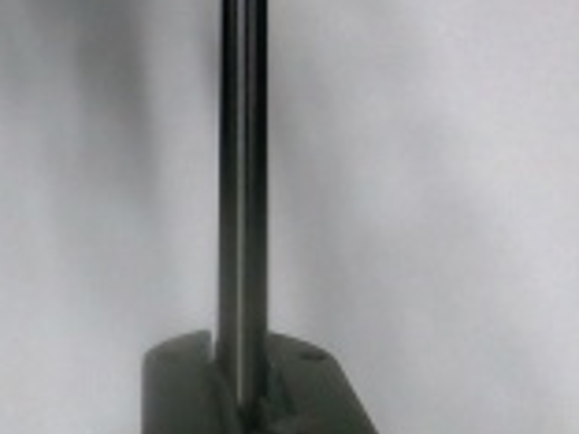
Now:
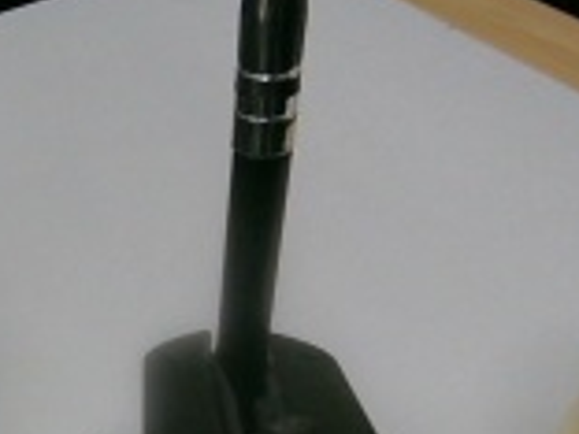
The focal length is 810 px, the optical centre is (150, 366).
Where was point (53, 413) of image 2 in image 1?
[496, 153]
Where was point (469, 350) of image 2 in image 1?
out of view
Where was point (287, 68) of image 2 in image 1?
moved
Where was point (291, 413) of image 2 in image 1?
on the gripper
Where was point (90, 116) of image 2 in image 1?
out of view
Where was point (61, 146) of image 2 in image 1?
out of view
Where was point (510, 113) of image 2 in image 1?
out of view
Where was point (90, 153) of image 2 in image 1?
out of view
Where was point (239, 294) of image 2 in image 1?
on the gripper
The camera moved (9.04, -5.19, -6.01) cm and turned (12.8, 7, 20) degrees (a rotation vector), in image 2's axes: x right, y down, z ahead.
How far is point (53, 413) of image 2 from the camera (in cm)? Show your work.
Same point in image 1: (496, 153)
Lens distortion: small
Corrected for the turn = (496, 153) rotated by (-12.8, -7, -20) degrees = (318, 260)
Parallax in x = 318 − 53 = 265 px
Pixels from centre = 318 − 150 = 168 px
Depth = (focal length × move right − pixels from centre × move ahead) ÷ parallax = (810 × 9.04 − 168 × (-6.01)) ÷ 265 = (7322.4 − (-1009.68)) ÷ 265 = 8332.08 ÷ 265 = 31.4 cm
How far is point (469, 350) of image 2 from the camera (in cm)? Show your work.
Same point in image 1: out of view, so can't triangulate
Depth by eye ≈ 31.3 cm
